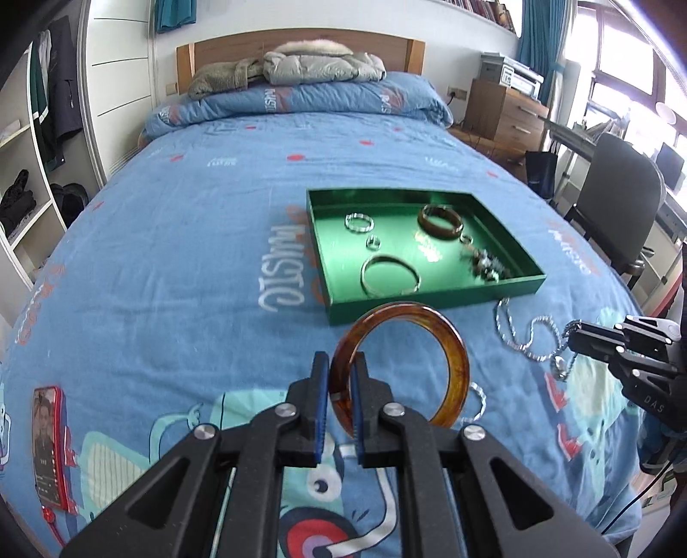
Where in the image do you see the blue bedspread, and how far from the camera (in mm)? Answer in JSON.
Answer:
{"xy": [171, 215], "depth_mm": 380}

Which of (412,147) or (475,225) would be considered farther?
(412,147)

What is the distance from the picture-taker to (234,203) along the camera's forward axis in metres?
0.40

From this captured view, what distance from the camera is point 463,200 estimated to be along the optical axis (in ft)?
1.41

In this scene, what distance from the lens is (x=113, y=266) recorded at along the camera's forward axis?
293 mm

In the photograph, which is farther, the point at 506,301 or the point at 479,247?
the point at 479,247

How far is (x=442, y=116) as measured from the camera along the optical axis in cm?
113.0

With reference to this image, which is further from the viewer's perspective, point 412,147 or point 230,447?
point 412,147

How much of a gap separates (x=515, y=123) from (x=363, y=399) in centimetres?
202.5

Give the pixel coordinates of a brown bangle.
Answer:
(404,365)

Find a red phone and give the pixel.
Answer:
(48, 447)

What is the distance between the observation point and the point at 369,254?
1.069ft

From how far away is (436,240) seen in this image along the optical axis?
1.180ft

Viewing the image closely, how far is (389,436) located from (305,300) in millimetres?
208

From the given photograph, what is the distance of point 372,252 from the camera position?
1.081ft

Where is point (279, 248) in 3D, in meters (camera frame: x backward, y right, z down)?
(-0.324, -0.077, -0.051)

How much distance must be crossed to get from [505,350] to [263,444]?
269 millimetres

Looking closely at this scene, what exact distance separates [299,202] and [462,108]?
1947mm

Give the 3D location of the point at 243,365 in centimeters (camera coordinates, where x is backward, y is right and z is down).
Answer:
(-22.0, -8.7, 6.9)

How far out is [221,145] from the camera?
643mm
